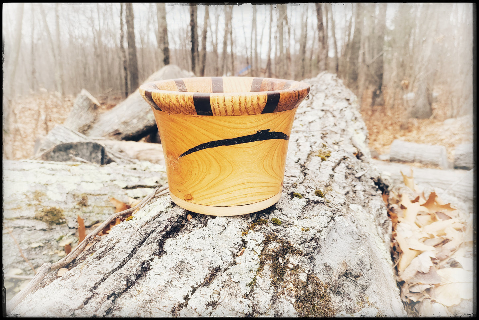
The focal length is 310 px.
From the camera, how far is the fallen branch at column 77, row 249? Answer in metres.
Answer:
0.306
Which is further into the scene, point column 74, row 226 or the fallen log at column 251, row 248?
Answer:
point column 74, row 226
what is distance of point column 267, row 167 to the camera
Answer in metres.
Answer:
0.314
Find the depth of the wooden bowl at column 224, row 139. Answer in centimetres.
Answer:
28.4
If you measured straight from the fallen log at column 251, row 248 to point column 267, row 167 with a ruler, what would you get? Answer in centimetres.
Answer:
8.1
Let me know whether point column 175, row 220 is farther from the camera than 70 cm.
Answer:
Nope.
